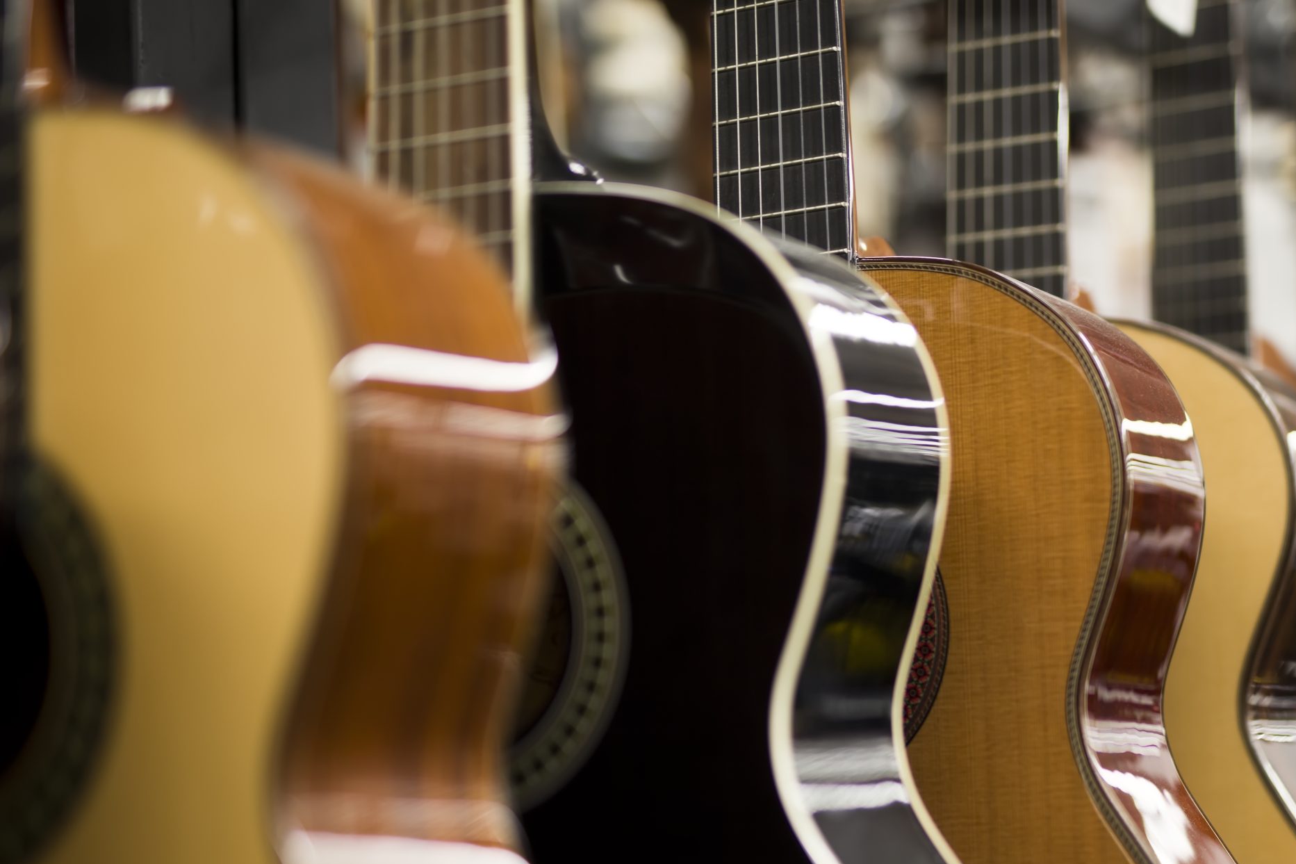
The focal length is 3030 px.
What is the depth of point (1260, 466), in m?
1.66
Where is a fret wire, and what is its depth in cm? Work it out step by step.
Position in the image: (773, 59)
Edge pixels: (714, 68), (839, 49)
Size in the image = √((839 − 714)² + (68 − 49)²) = 126 px
Real size ≈ 6.5 cm
Distance = focal length × real size ÷ size in the image = 3030 × 6.5 ÷ 126 = 156.3 cm
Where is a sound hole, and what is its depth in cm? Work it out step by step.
Position in the image: (572, 653)
Edge pixels: (543, 799), (586, 493)
Size in the image = √((586 − 543)² + (799 − 493)²) = 309 px
Real size ≈ 14.0 cm
Distance = focal length × real size ÷ size in the image = 3030 × 14.0 ÷ 309 = 137.3 cm
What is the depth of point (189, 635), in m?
1.16
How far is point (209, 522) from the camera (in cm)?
115.6
